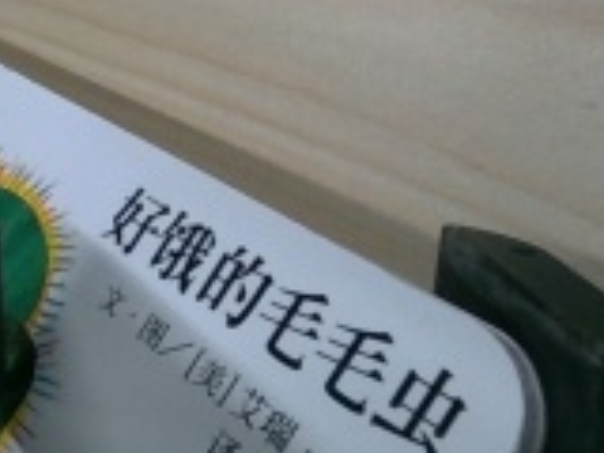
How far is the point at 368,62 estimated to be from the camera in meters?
0.13

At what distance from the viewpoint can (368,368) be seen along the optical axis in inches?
3.15

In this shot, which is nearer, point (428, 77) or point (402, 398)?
point (402, 398)

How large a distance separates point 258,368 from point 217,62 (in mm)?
76

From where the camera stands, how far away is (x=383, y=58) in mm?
134

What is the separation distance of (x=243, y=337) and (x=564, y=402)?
3.1 centimetres

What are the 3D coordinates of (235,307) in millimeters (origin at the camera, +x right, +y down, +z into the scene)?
(-7, 9, 89)

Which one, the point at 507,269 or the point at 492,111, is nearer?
the point at 507,269

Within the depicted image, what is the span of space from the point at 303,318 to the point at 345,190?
0.154 ft

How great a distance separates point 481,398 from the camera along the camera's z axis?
0.245 feet

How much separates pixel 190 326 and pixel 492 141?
0.06m

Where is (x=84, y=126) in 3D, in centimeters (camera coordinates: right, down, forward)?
(-3.3, -1.5, 12.0)

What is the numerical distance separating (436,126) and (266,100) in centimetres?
2.9

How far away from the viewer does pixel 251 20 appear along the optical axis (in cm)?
14.6

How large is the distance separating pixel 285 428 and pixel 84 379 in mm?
28

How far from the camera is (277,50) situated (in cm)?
14.2

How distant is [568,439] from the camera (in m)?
0.07

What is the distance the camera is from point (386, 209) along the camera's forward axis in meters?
0.13

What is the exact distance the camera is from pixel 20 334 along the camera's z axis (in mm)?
106

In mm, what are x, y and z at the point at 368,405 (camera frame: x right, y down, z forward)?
(6, 17, 79)

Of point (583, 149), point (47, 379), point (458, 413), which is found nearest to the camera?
point (458, 413)

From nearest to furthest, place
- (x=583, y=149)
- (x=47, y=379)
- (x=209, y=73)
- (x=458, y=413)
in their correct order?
(x=458, y=413) < (x=47, y=379) < (x=583, y=149) < (x=209, y=73)

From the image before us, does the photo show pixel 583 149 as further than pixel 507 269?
Yes
